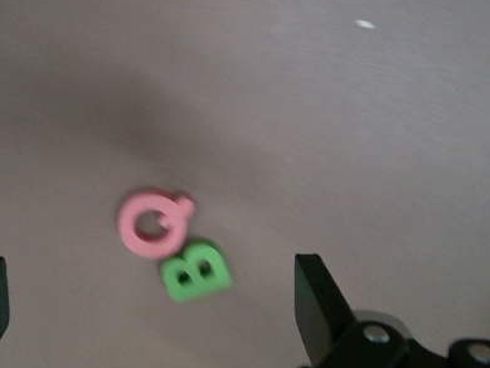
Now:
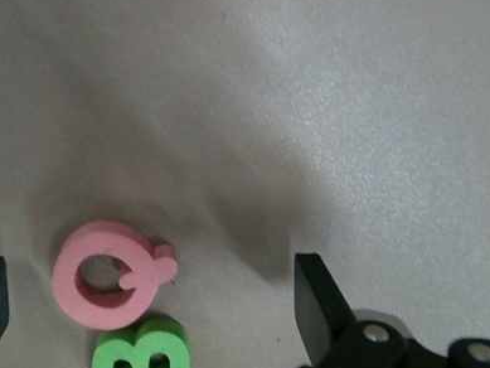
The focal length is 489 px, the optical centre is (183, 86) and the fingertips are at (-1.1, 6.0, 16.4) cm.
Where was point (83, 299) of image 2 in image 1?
[142, 241]
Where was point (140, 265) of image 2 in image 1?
[172, 212]
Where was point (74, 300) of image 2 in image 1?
[136, 242]
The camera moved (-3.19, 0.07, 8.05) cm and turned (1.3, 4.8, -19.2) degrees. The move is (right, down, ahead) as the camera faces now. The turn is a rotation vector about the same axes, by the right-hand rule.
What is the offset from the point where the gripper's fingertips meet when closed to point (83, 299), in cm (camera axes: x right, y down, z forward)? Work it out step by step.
Same point in image 1: (142, 241)
Lens distortion: small
Corrected for the turn = (142, 241) rotated by (-1.3, -4.8, 19.2) degrees = (49, 226)
Shift in y = 226 − 299 = -73 px
Pixels from centre = 226 − 86 = 140 px
Depth = (focal length × move down − pixels from centre × move ahead) / shift = (489 × 0.07 − 140 × 8.05) / (-73) = (34.23 − 1127) / (-73) = -1092.77 / (-73) = 15.0 cm
Right of the camera = (x − centre x) × depth / focal length = (83 − 183) × 15.0 / 489 = -3.1 cm
Down from the camera = (y − centre y) × depth / focal length = (299 − 86) × 15.0 / 489 = 6.5 cm
From the fingertips = (right, down, depth) − fingertips = (-3.1, 6.5, 15.0) − (-1.1, 6.0, 16.4) = (-2.0, 0.5, -1.4) cm
Would closing now pinch that exact spot? maybe
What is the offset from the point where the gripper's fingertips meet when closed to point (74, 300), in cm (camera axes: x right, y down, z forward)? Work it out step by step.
Same point in image 1: (136, 242)
Lens distortion: small
Corrected for the turn = (136, 242) rotated by (-1.3, -4.8, 19.2) degrees = (42, 225)
Shift in y = 225 − 300 = -75 px
Pixels from centre = 225 − 86 = 139 px
Depth = (focal length × move down − pixels from centre × move ahead) / shift = (489 × 0.07 − 139 × 8.05) / (-75) = (34.23 − 1118.95) / (-75) = -1084.72 / (-75) = 14.5 cm
Right of the camera = (x − centre x) × depth / focal length = (74 − 183) × 14.5 / 489 = -3.2 cm
Down from the camera = (y − centre y) × depth / focal length = (300 − 86) × 14.5 / 489 = 6.3 cm
From the fingertips = (right, down, depth) − fingertips = (-3.2, 6.3, 14.5) − (-1.1, 6.0, 16.4) = (-2.1, 0.3, -1.9) cm
Would closing now pinch that exact spot? maybe
